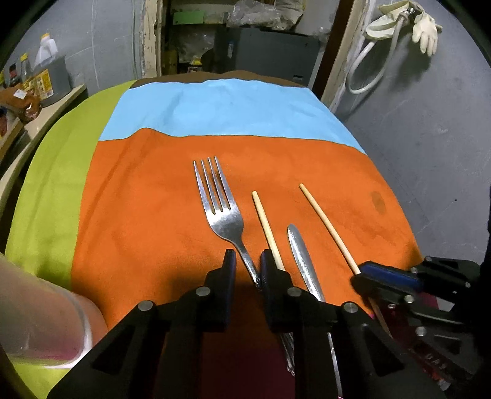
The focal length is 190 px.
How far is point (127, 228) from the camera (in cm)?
11.7
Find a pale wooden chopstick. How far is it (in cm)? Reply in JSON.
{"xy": [350, 261], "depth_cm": 13.0}
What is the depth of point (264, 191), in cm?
15.7
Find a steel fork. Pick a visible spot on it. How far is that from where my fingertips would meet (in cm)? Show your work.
Where the fingertips would meet: at (246, 256), depth ~ 13.1 cm
Steel fork: at (224, 216), depth ~ 13.6 cm
Ahead = object depth - fingertip depth = 13.6 - 13.1 = 0.5 cm
Right of the fingertips ~ -1.6 cm
Down from the fingertips ~ -2.8 cm
Total distance = sqrt(ahead**2 + right**2 + down**2) = sqrt(0.5**2 + (-1.6)**2 + (-2.8)**2) = 3.3 cm
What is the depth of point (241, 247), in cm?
12.6
